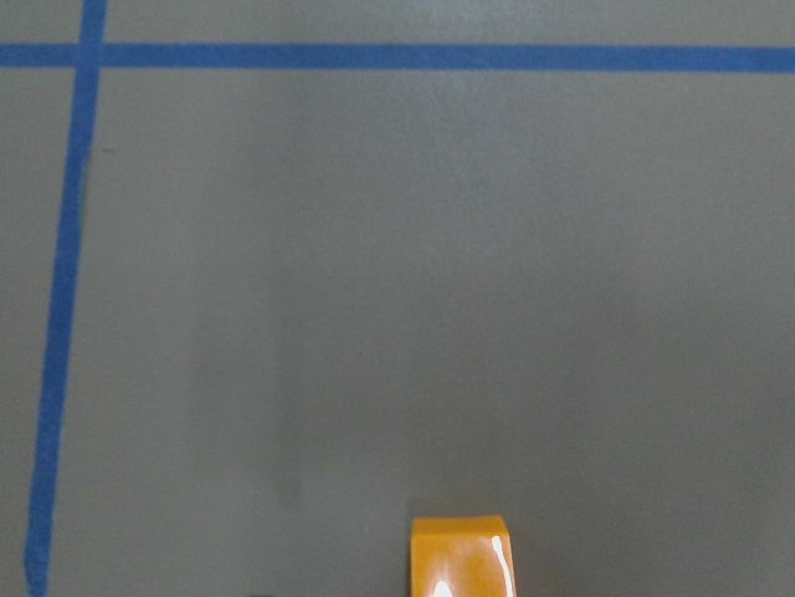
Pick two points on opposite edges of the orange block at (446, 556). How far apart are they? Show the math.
Actual span ≈ 3.2 cm
Opposite edges: (410, 556), (511, 556)
Apparent span = 511 − 410 = 101 px
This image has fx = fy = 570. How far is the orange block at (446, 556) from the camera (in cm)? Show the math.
Distance = focal length × actual span / apparent span = 570 × 3.2 / 101 = 18.1 cm
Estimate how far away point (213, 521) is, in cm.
20.6
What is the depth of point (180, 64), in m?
0.221
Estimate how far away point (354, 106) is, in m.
0.216
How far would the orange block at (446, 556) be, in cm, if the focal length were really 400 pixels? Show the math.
Distance = focal length × actual span / apparent span = 400 × 3.2 / 101 = 12.7 cm
